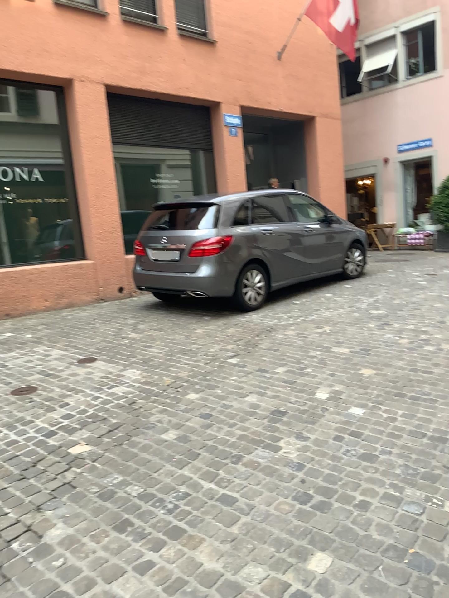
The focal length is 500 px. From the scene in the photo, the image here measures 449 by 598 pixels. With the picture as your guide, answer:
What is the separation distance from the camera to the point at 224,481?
253 cm

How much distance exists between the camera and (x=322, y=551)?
2.00 m

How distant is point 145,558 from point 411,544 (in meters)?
1.08

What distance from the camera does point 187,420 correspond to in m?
3.24

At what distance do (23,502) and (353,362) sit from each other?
2.72 m

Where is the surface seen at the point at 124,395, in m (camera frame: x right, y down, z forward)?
(-0.75, 0.77, 3.72)

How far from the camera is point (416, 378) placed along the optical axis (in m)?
3.70

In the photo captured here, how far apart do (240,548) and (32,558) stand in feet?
2.83

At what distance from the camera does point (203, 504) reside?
2.35m

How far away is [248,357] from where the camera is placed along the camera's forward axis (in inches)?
176

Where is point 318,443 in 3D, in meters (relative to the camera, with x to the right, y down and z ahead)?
(0.54, 0.86, 2.84)

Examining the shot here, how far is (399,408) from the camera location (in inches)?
126

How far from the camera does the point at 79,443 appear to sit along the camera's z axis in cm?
298

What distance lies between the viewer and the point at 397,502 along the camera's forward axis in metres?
2.27

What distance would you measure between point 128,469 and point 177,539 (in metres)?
0.65

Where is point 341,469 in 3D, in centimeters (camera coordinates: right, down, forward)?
(61, 91, 256)
